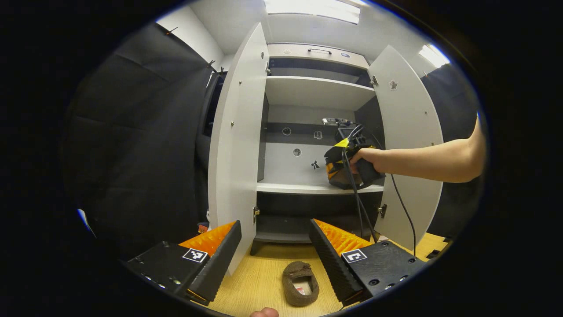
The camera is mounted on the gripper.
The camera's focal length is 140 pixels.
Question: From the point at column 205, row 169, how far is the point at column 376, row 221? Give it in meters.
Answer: 1.036 meters

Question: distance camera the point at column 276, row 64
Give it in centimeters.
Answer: 62.2 centimeters

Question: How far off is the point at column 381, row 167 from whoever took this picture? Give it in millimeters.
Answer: 276 millimeters

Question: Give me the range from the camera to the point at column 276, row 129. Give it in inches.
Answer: 30.5 inches

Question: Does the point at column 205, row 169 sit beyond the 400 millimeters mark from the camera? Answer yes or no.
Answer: yes

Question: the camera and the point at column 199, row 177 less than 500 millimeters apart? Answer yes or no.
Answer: no

